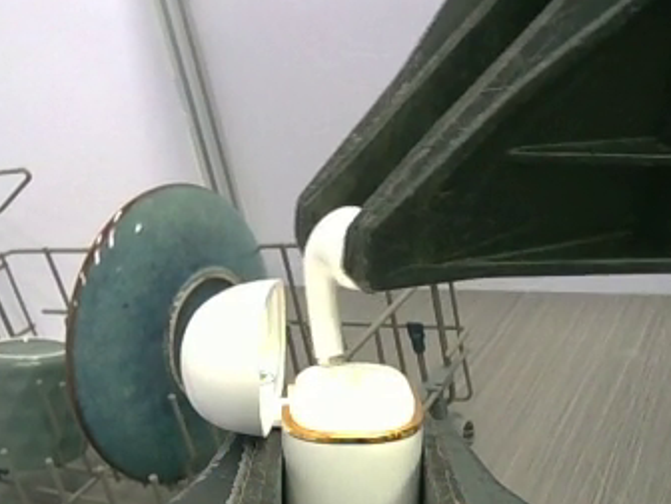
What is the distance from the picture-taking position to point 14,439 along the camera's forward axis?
23.08 inches

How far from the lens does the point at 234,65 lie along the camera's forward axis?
3.241 ft

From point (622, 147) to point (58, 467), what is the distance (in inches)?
21.46

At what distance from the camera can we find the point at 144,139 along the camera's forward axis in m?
0.962

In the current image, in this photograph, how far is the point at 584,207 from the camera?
0.163 metres

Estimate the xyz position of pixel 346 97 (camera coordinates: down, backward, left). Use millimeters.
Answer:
(-175, -920, -14)

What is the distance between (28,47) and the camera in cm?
83.6

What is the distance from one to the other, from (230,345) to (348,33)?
32.11 inches

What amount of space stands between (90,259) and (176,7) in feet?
1.945

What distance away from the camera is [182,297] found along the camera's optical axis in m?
0.515

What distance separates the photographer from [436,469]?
0.361 ft

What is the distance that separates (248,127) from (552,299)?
438 mm

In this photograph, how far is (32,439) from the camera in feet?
1.926

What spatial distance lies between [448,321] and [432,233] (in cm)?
67.1

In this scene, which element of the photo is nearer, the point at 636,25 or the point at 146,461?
the point at 636,25

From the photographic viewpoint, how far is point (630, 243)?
0.170 meters

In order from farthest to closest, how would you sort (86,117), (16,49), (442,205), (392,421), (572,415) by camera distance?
(86,117) → (16,49) → (572,415) → (442,205) → (392,421)

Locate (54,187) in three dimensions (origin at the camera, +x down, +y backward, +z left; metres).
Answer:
(-0.067, -0.855, 0.296)

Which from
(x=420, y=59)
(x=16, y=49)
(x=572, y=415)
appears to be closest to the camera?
(x=420, y=59)

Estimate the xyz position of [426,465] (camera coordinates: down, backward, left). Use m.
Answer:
(0.032, -0.115, -0.014)

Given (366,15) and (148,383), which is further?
(366,15)

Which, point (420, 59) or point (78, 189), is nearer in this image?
point (420, 59)

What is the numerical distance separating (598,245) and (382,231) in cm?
5.4
